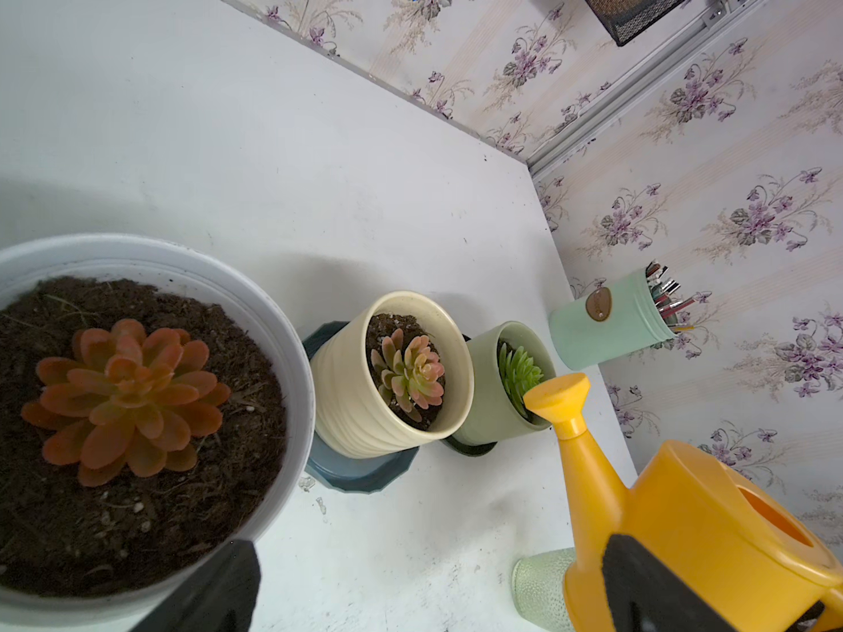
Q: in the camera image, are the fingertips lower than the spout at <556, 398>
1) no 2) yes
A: 2
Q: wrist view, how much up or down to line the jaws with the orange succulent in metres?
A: Up: 0.004 meters.
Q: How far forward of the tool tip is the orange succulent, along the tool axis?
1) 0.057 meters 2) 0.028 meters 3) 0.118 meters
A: 1
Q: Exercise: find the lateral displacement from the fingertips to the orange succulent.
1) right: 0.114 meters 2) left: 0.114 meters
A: 2
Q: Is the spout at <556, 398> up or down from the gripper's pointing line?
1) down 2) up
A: 1
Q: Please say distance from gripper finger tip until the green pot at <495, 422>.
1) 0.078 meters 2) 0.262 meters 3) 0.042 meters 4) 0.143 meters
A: 2
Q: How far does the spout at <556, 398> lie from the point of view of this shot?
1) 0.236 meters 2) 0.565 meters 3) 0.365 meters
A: 1
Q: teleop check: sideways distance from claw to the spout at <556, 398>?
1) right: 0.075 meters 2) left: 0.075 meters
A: 1
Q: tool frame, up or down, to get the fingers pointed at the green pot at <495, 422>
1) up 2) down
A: 2
